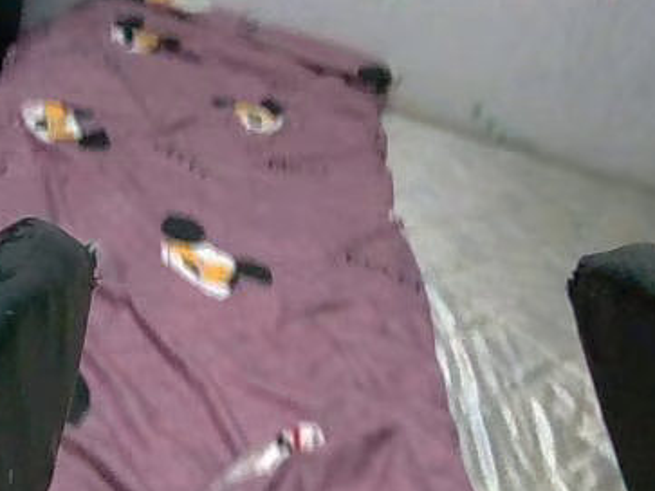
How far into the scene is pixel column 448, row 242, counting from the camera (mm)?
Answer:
roughly 1105 mm
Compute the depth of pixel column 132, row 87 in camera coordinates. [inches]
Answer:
roughly 44.5 in
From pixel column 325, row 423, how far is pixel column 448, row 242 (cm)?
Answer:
roughly 52.9 cm
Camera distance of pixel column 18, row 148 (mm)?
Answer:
roughly 879 mm
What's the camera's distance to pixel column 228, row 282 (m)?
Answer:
roughly 0.782 m
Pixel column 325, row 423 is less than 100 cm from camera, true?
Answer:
yes
